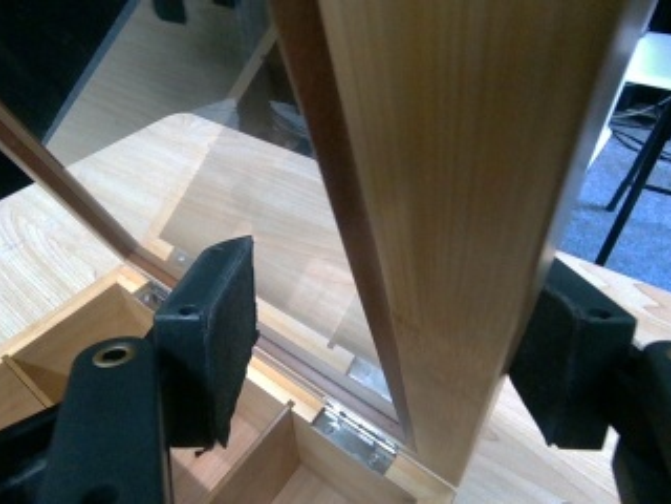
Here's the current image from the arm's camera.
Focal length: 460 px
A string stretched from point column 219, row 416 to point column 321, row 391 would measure 147 millimeters.
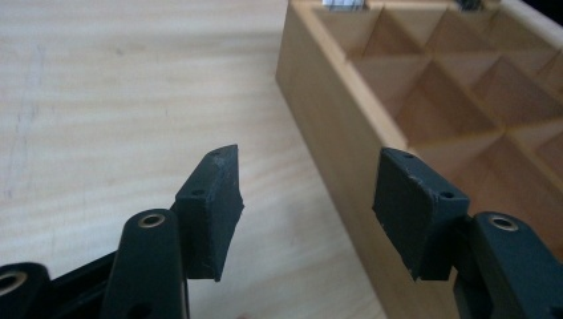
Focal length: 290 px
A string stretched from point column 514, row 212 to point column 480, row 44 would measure 147 millimeters.
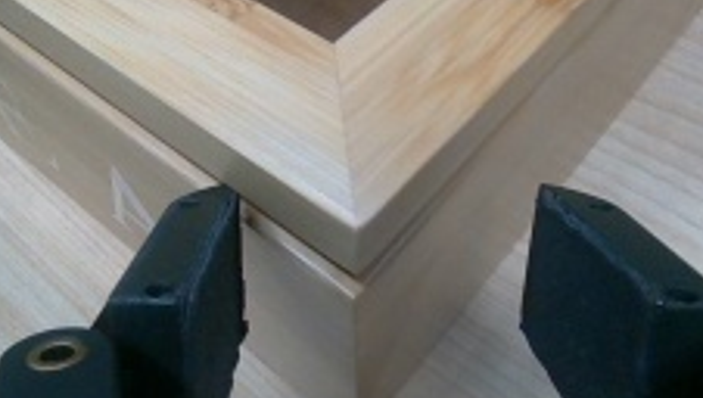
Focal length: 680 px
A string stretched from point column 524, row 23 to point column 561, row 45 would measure 13 millimeters.
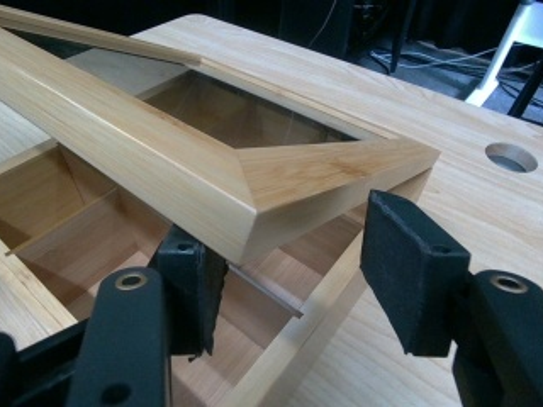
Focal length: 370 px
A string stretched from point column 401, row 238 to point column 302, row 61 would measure 496 millimeters.
